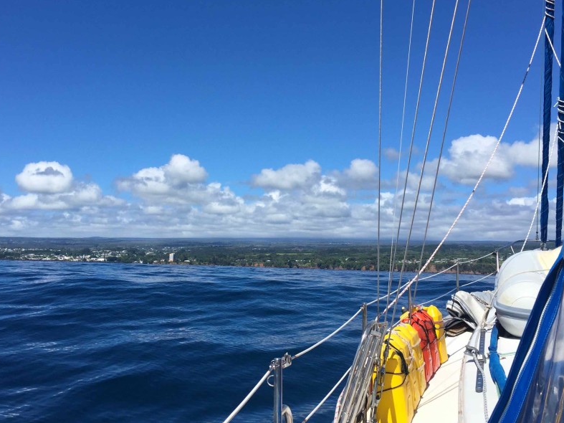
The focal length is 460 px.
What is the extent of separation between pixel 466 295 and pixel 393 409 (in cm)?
527

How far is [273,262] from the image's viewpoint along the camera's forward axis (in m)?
45.1

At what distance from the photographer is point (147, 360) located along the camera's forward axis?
9536mm

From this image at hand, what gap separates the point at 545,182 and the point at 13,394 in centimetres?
1182

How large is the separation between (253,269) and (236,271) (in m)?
3.93

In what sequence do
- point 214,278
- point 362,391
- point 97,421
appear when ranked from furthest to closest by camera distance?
point 214,278 → point 97,421 → point 362,391

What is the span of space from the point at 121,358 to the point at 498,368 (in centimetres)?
752

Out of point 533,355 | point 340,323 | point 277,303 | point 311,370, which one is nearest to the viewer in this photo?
point 533,355

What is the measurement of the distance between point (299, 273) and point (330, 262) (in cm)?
1301

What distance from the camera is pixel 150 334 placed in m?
11.8

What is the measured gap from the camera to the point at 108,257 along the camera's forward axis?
1955 inches

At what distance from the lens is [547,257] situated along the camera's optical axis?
7773 mm

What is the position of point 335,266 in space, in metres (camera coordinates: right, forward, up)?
(4.49, 39.42, -4.71)

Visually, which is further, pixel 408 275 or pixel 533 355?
pixel 408 275

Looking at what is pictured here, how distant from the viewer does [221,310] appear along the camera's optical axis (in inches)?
598

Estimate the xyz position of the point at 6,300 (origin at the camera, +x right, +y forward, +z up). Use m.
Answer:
(-10.02, 16.28, -3.25)

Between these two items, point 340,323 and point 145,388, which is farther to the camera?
point 340,323

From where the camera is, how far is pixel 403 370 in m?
4.95

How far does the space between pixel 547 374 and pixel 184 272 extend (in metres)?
27.3

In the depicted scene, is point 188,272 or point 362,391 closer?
point 362,391

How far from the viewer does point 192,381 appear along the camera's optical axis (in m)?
8.73

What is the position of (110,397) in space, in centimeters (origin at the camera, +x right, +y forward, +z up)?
(-300, 792, -325)

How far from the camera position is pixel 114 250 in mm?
65050
